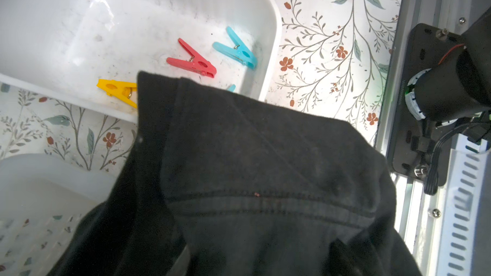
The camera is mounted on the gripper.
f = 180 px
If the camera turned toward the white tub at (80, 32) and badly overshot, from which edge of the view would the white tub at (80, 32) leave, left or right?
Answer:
Right.
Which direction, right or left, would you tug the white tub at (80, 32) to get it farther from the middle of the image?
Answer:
Left.
